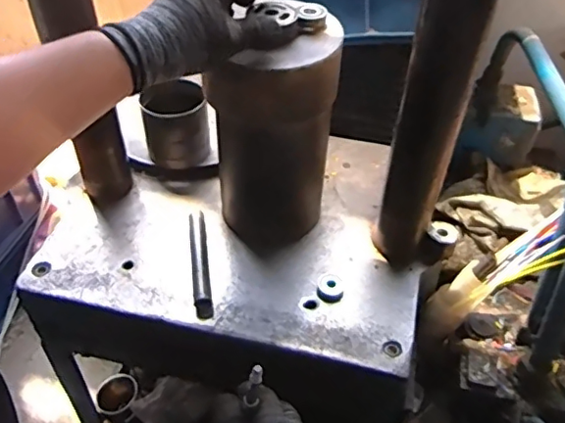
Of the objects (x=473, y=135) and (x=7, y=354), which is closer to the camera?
(x=473, y=135)

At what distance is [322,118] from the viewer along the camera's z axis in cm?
57.9

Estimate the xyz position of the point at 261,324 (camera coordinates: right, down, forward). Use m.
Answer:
(-0.023, 0.125, 0.609)

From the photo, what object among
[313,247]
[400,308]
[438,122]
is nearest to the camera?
[438,122]

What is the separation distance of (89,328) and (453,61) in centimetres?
51.1

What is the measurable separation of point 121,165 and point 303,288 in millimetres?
288

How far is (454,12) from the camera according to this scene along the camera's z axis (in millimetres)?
464

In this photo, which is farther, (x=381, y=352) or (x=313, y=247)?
(x=313, y=247)

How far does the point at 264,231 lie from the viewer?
67.4cm

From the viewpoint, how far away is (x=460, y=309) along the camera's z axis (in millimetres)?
680

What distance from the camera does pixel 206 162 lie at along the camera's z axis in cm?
76.9

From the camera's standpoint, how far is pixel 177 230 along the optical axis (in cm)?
69.6

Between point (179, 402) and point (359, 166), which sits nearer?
point (359, 166)

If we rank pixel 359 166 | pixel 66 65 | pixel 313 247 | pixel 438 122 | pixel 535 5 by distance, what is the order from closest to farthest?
pixel 66 65, pixel 438 122, pixel 313 247, pixel 359 166, pixel 535 5

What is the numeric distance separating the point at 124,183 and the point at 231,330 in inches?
10.44

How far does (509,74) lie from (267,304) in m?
0.68

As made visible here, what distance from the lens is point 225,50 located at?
47.8 centimetres

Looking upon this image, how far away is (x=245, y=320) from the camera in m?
0.61

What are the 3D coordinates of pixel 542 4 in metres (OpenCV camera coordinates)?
(0.473, -0.377, 1.006)

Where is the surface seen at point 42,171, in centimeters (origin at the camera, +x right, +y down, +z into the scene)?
(-50.0, -8.3, 115.4)

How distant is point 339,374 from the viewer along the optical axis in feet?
2.21

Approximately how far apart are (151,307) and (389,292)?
27.3 cm

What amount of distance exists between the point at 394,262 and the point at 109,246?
34.8cm
